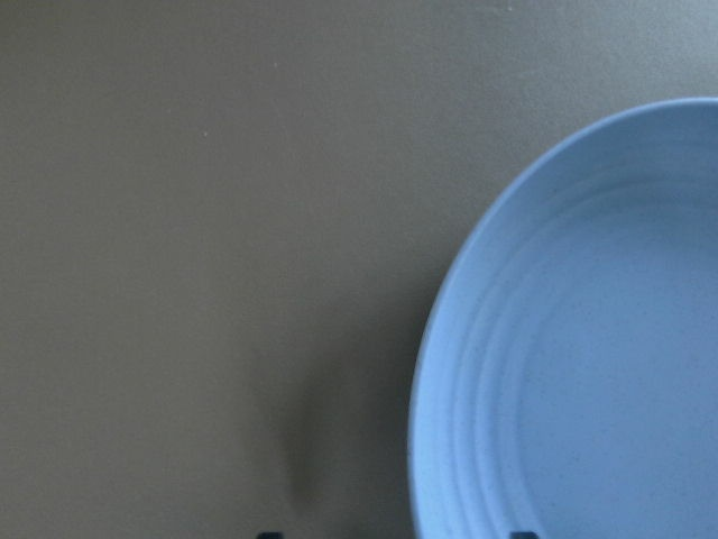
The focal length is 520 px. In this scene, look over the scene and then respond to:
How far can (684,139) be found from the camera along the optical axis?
17.9 centimetres

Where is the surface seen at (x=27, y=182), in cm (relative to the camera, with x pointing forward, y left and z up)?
(16.5, 10.5, 2.9)

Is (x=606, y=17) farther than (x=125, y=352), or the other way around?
(x=606, y=17)

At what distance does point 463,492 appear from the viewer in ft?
0.543

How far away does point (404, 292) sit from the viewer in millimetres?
179

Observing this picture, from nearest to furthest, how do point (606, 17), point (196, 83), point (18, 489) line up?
point (18, 489) < point (196, 83) < point (606, 17)

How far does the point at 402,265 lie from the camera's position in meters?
0.180

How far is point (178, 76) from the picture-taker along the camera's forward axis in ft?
0.578

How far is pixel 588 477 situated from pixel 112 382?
0.526 ft

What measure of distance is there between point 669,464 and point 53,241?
0.724 feet

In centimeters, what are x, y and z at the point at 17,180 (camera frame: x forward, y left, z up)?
(16.5, 10.8, 2.9)

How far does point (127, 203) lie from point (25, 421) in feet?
0.239

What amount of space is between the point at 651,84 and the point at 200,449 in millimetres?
212

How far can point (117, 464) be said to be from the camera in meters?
0.159

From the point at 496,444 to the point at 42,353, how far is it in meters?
0.148

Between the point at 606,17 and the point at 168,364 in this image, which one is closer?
the point at 168,364

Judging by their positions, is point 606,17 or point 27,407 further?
point 606,17

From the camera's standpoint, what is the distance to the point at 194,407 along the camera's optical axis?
16.4 cm

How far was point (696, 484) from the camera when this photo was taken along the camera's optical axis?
0.603ft

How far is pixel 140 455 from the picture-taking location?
0.526ft

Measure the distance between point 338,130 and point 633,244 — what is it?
11.5 cm

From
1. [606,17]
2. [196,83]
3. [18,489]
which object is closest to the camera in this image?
[18,489]

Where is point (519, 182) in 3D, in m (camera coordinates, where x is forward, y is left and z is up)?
(0.166, -0.051, 0.029)
